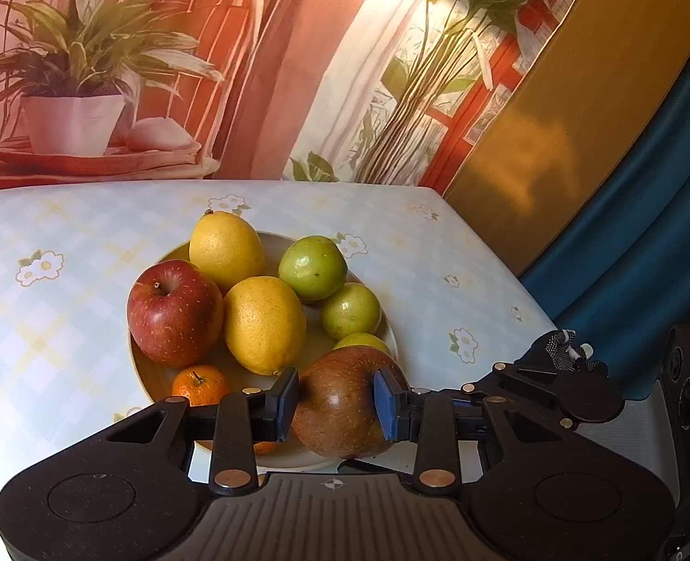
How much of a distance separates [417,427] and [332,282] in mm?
146

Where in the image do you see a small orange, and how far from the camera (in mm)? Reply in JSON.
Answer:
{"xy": [200, 386], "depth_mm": 176}

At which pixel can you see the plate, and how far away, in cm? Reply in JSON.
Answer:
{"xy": [149, 379], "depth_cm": 17.0}

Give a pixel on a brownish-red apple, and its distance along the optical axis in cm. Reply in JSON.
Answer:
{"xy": [341, 412], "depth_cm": 13.9}

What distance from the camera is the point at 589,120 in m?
0.550

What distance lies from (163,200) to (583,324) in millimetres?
802

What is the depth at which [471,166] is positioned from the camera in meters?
0.696

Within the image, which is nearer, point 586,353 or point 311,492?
point 311,492

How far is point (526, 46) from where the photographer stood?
476 mm

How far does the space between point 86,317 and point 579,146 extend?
86.2 cm

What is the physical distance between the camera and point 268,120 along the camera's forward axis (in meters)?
0.444

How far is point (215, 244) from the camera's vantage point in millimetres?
225

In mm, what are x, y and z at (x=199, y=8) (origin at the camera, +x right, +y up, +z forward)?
(-154, 299, 268)

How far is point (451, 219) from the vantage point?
0.553 meters

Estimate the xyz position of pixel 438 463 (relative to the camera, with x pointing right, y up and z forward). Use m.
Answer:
(0.020, -0.038, 0.064)

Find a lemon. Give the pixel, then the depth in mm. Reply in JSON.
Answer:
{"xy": [265, 324], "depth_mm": 198}

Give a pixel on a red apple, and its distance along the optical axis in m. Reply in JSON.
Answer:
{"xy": [174, 312], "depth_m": 0.170}

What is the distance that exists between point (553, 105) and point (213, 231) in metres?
0.699

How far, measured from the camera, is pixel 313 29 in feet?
1.163

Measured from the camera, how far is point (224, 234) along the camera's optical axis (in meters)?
0.228

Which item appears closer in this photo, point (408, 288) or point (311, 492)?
point (311, 492)

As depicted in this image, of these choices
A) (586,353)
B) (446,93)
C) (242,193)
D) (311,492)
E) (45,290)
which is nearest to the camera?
(311,492)
